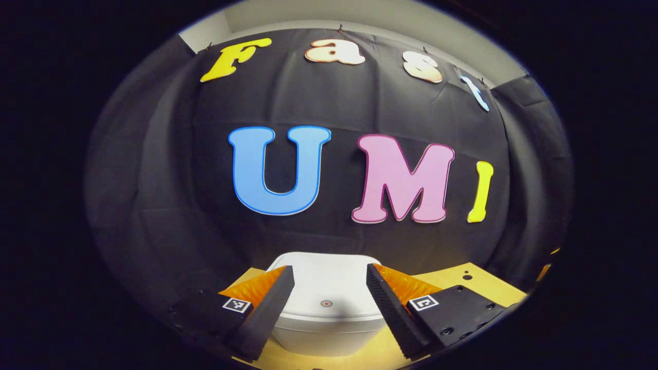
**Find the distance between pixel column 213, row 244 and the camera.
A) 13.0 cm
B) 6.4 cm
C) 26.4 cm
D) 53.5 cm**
D

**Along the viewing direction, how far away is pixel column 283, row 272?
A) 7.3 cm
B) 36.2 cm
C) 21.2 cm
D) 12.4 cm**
D

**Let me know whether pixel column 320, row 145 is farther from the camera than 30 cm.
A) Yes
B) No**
A

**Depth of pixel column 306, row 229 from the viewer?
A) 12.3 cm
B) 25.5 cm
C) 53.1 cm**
C

